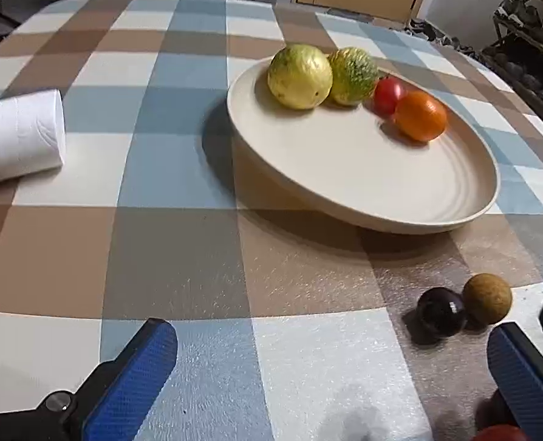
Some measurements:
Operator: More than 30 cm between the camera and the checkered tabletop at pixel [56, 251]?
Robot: no
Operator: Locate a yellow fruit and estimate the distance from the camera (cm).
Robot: [299, 76], 28.5 cm
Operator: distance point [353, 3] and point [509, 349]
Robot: 292.4 cm
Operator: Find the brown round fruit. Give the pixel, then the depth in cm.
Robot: [488, 297], 18.8 cm
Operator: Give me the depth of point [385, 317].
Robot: 19.7 cm
